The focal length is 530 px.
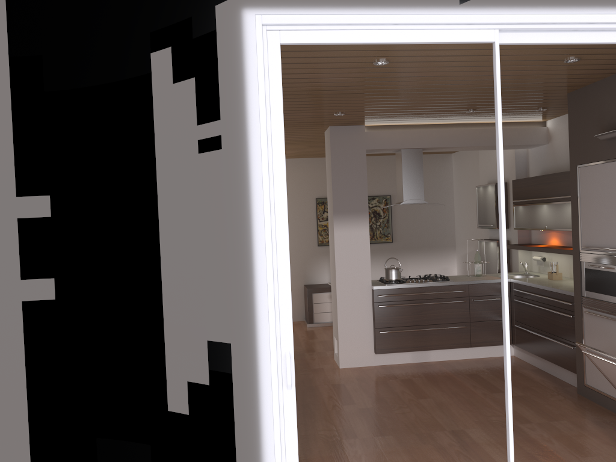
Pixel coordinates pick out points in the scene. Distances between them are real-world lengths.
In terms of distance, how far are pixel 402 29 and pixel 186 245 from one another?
1406 mm

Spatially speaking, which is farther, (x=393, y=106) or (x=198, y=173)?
(x=393, y=106)

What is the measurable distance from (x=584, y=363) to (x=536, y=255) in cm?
207

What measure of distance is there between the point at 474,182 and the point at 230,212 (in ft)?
21.6

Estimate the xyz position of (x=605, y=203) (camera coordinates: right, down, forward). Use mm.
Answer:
(2418, -222, 4336)

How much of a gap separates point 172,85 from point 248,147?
427mm

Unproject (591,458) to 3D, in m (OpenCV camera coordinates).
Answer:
(1.89, 1.52, 3.56)

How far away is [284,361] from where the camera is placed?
2458 millimetres

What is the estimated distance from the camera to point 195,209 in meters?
2.38

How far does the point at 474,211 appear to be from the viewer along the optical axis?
8311 mm

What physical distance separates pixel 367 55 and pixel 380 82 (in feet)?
2.34

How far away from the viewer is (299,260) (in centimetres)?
884

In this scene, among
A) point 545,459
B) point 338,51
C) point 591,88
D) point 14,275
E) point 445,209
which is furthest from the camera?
point 445,209

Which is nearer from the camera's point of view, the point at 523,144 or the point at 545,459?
the point at 545,459

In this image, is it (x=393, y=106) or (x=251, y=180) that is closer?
(x=251, y=180)

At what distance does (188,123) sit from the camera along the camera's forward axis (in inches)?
93.2

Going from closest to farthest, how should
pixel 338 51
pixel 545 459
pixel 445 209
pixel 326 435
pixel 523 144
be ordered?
1. pixel 338 51
2. pixel 545 459
3. pixel 326 435
4. pixel 523 144
5. pixel 445 209

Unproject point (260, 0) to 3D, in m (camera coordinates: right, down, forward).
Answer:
(-0.21, -1.03, 2.39)

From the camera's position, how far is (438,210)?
29.8ft

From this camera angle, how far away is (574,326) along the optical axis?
16.1 feet

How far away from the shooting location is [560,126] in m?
5.92

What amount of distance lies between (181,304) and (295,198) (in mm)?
6516

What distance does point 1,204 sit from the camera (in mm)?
2290
